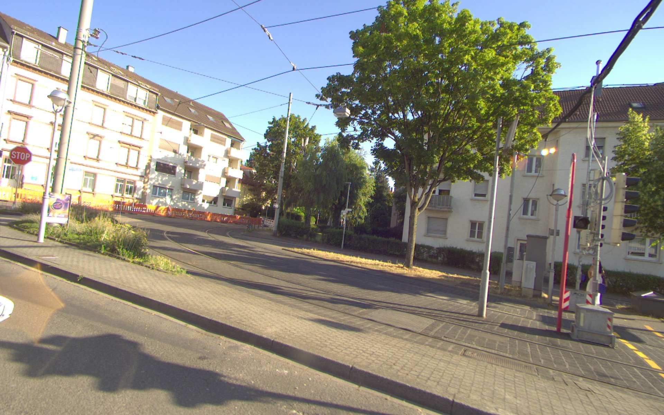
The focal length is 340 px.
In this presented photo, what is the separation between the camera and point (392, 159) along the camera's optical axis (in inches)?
636

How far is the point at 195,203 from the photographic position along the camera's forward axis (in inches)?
1791

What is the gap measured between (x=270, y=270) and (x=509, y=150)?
726 centimetres

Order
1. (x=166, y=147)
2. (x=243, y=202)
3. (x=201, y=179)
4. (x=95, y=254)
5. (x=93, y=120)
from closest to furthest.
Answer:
1. (x=95, y=254)
2. (x=93, y=120)
3. (x=166, y=147)
4. (x=201, y=179)
5. (x=243, y=202)

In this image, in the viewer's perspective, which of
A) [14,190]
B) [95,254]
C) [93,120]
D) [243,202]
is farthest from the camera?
[243,202]

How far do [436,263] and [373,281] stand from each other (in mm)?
11728

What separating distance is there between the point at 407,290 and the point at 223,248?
8399mm

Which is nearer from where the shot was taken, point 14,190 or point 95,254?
point 95,254

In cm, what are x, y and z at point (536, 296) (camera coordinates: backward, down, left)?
(-1184, 265, -705)

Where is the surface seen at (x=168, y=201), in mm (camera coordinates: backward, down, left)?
(-42037, -1844, 20346)

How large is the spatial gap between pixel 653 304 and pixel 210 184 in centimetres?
4612

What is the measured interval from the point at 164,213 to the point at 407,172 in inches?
1132

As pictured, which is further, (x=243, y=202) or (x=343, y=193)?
(x=243, y=202)

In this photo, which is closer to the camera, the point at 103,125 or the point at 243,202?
the point at 103,125

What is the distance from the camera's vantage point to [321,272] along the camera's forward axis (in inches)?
468

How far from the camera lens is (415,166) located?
1602 cm

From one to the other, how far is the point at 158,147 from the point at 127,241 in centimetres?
3680

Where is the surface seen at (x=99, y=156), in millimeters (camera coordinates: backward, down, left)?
(-35085, -5950, 24086)

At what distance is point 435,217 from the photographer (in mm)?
25836

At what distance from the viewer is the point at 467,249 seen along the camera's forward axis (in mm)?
24549

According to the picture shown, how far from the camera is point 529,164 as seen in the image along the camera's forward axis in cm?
2394

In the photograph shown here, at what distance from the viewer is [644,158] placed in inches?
487

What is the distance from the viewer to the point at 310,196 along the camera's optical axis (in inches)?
1108
